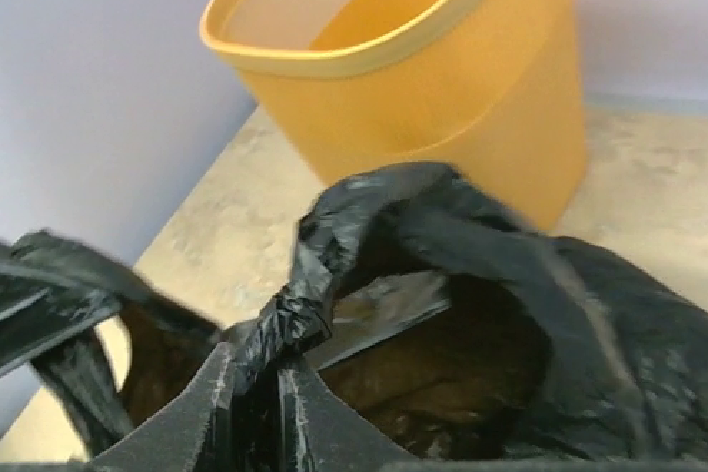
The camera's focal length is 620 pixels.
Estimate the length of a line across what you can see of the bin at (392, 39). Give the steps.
True span ≈ 27.7 cm
Opposite edges: (243, 82), (579, 82)
Apparent span = 579 − 243 = 336 px
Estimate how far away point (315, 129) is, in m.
0.492
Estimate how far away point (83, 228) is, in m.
0.880
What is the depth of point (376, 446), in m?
0.085
